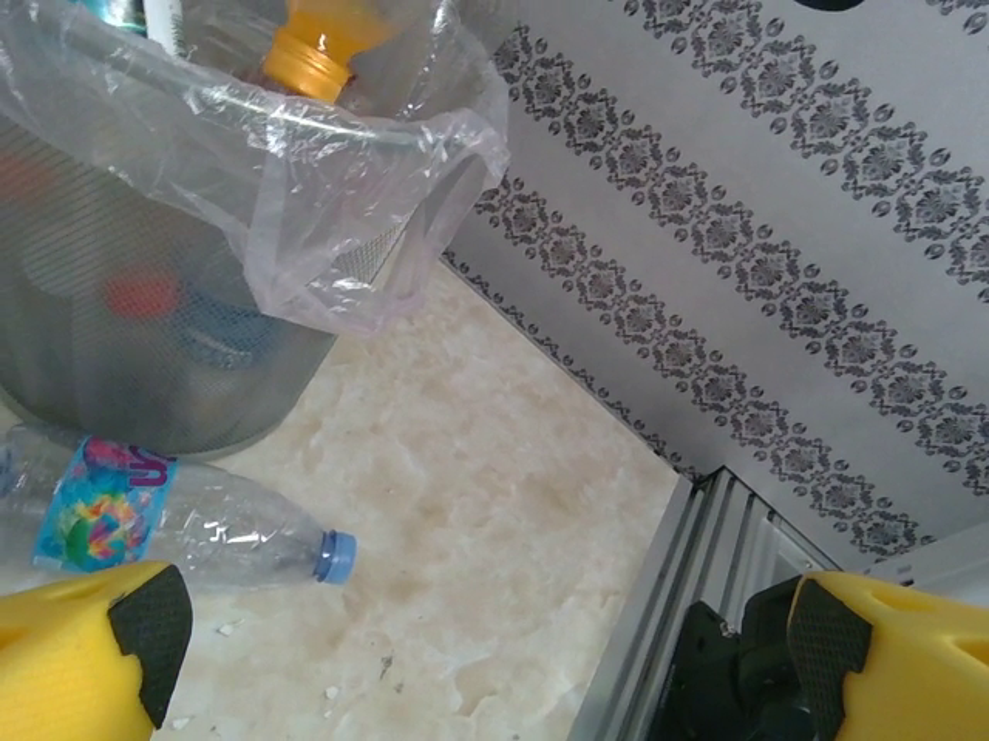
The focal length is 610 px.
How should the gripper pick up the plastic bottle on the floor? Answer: Grip it gently around the body, since the thin plastic can crush or slip easily.
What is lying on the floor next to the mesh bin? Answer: A clear plastic bottle is lying on the floor next to the mesh bin.
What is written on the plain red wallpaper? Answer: The wallpaper isn't plain red; it's grey with dark ornamental bands.
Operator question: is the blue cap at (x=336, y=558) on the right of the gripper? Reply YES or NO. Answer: NO
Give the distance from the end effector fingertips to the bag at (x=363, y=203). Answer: 195 mm
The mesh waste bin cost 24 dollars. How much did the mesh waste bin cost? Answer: 24 dollars
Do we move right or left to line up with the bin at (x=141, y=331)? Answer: Left
